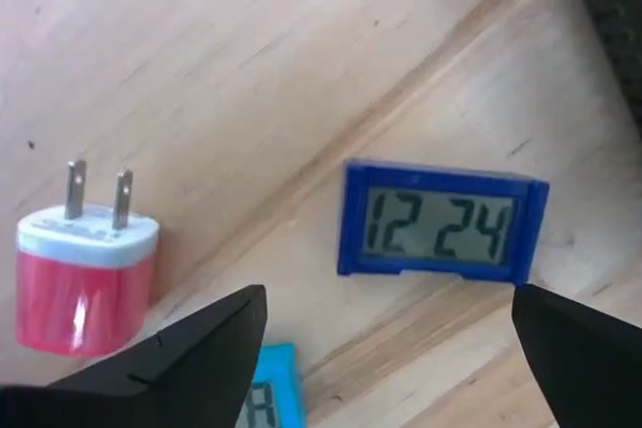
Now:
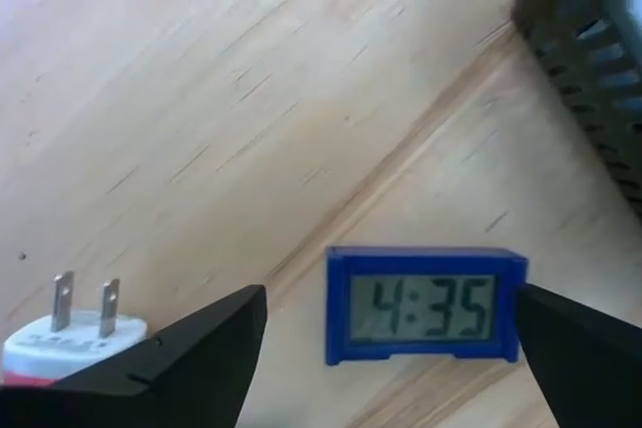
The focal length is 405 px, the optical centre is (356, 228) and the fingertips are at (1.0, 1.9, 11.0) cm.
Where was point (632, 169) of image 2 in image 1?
out of view
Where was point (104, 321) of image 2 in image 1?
[117, 214]
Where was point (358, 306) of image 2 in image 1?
[373, 219]
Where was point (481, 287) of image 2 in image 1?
[499, 211]
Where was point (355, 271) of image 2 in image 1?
[374, 183]
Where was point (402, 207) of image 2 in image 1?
[424, 125]
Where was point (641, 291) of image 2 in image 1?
out of view
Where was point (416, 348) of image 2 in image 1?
[428, 266]
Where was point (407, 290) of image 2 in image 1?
[424, 208]
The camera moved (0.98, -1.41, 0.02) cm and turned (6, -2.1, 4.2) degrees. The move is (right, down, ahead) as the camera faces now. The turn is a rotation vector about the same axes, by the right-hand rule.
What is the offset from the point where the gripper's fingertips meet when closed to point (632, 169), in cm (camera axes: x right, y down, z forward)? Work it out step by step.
Same point in image 1: out of view, so can't triangulate
Depth ≈ 11.8 cm
Right of the camera = (x - centre x) * depth / focal length = (632 - 356) * 11.8 / 405 = 8.0 cm
Down from the camera = (y - centre y) * depth / focal length = (169 - 228) * 11.8 / 405 = -1.7 cm
Offset = (right, down, depth) - fingertips = (8.0, -1.7, 11.8) - (1.0, 1.9, 11.0) = (7.0, -3.6, 0.8) cm
Between the fingers? no
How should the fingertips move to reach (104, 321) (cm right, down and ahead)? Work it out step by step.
Same point in image 1: (117, 214)
Lens distortion: small
With the camera's turn undone = (117, 214) rotated by (-6, 2.1, -4.2) degrees = (137, 273)
Shift in y = 273 - 321 = -48 px
Pixels from centre = 273 - 228 = 45 px
Depth = (focal length * move down - pixels from centre * move ahead) / shift = (405 * (-1.41) - 45 * 0.02) / (-48) = (-571.05 - 0.9) / (-48) = -571.95 / (-48) = 11.9 cm
Right of the camera = (x - centre x) * depth / focal length = (104 - 356) * 11.9 / 405 = -7.4 cm
Down from the camera = (y - centre y) * depth / focal length = (321 - 228) * 11.9 / 405 = 2.7 cm
Offset = (right, down, depth) - fingertips = (-7.4, 2.7, 11.9) - (1.0, 1.9, 11.0) = (-8.4, 0.8, 0.9) cm
Between the fingers? no
